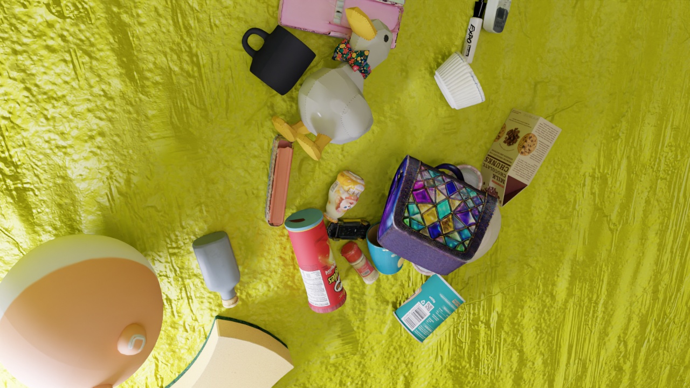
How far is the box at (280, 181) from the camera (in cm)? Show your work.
Endpoints: (284, 138), (272, 226)
Real span ≈ 17.7 cm
Span in pixels = √((284 - 272)² + (226 - 138)²) = 89 px
Focal length ≈ 490 px
Distance from the camera = focal length × real span / span in pixels = 490 × 17.7 / 89 = 97.4 cm
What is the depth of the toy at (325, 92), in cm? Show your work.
Endpoints: (386, 26), (303, 150)
Real span ≈ 27.2 cm
Span in pixels = √((386 - 303)² + (150 - 26)²) = 149 px
Distance from the camera = focal length × real span / span in pixels = 490 × 27.2 / 149 = 89.4 cm
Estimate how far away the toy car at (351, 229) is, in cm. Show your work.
Endpoints: (326, 228), (369, 227)
Real span ≈ 9.4 cm
Span in pixels = √((369 - 326)² + (228 - 227)²) = 43 px
Distance from the camera = focal length × real span / span in pixels = 490 × 9.4 / 43 = 107.1 cm
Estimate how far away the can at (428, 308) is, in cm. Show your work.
Endpoints: (405, 329), (450, 285)
Real span ≈ 15.1 cm
Span in pixels = √((450 - 405)² + (329 - 285)²) = 63 px
Distance from the camera = focal length × real span / span in pixels = 490 × 15.1 / 63 = 117.4 cm
